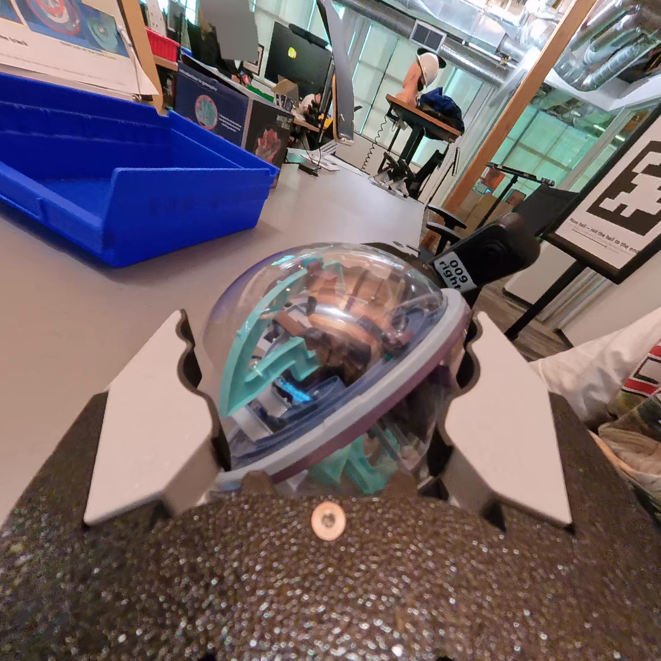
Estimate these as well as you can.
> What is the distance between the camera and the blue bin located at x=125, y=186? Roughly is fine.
9 inches
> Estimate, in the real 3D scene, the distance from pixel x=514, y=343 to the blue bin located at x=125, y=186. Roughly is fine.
126 inches
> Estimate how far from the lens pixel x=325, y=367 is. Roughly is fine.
5 inches
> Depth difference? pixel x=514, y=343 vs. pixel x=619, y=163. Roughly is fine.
83 inches
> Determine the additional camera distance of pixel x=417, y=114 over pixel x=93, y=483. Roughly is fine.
93 inches
